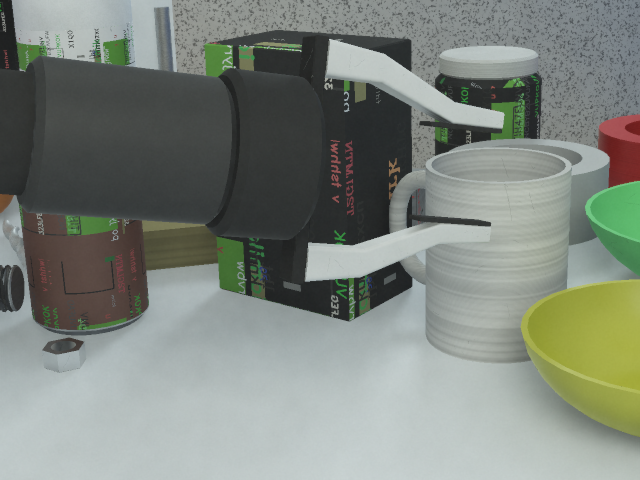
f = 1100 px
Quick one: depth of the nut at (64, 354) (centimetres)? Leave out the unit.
56.0
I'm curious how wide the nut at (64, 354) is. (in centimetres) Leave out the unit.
2.1
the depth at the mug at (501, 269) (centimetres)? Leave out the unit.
54.0
